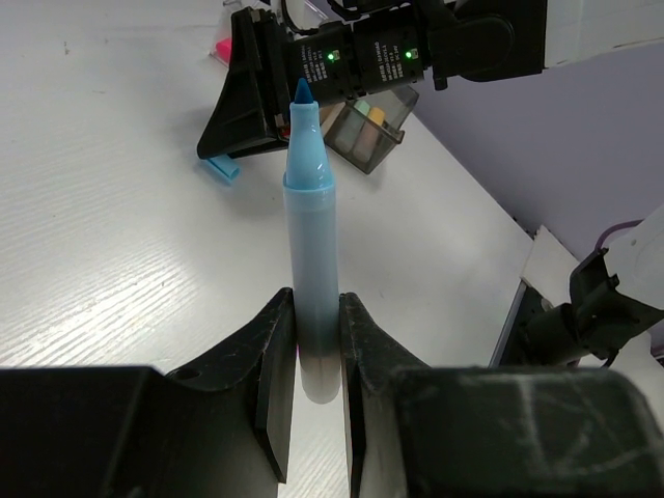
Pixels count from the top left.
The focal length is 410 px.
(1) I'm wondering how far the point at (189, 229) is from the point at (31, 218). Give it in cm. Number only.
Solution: 10.4
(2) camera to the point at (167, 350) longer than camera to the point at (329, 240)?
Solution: Yes.
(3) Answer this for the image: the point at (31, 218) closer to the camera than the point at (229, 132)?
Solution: Yes.
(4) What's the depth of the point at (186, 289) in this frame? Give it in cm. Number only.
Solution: 30.1
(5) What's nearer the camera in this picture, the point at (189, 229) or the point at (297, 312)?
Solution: point at (297, 312)
